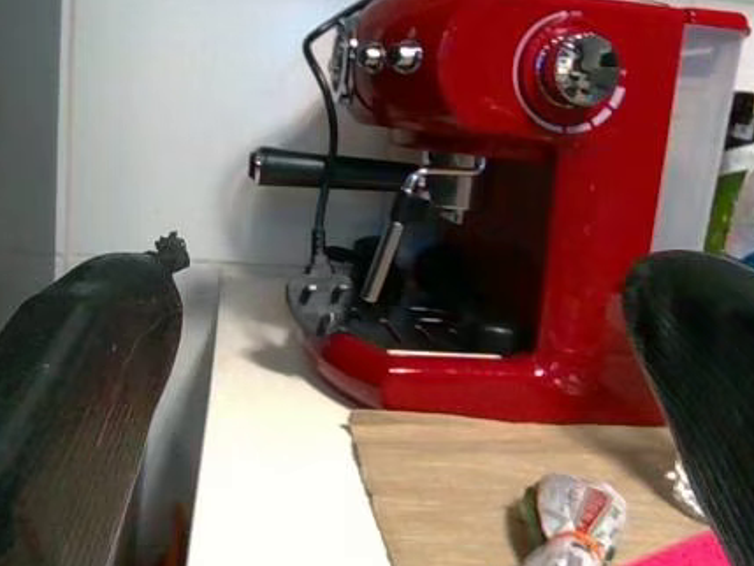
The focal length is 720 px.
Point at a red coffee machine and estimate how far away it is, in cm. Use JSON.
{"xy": [565, 115], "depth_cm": 43.8}
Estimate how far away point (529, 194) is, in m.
0.480
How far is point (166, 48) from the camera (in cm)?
61.1
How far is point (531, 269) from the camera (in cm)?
47.9
